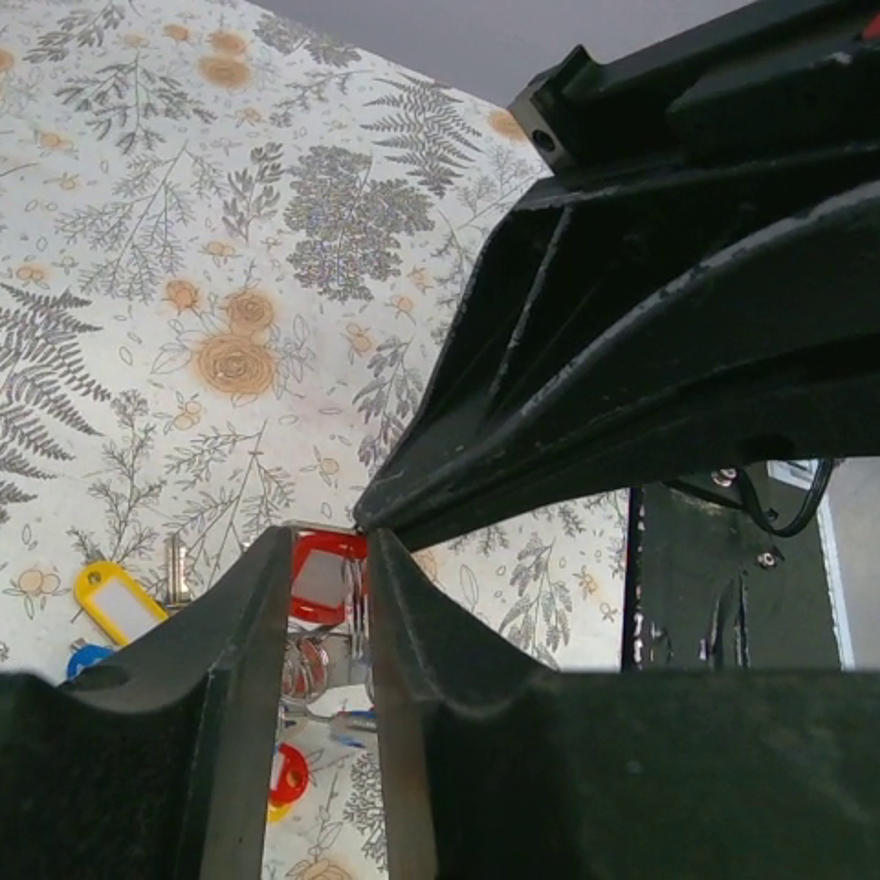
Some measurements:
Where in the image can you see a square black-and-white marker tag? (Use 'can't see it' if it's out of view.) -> can't see it
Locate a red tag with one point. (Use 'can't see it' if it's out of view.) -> <325, 565>
